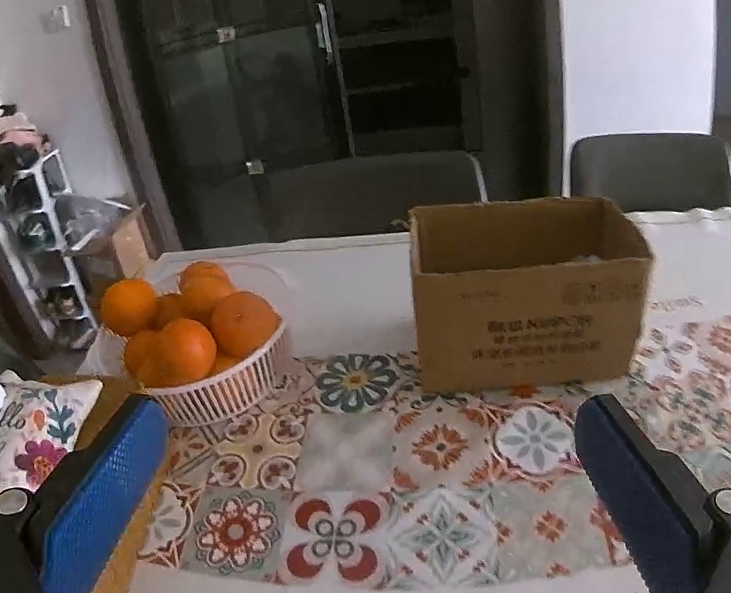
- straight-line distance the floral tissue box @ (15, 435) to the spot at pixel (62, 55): 170.6 cm
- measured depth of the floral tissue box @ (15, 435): 33.1 cm
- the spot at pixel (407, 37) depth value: 164.3 cm
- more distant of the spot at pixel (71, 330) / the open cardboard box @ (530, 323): The spot at pixel (71, 330)
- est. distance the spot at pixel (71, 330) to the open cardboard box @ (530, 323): 203.7 cm
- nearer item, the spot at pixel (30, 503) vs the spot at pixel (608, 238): The spot at pixel (30, 503)
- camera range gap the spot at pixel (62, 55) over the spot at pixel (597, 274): 101.2 cm
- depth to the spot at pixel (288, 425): 51.8 cm
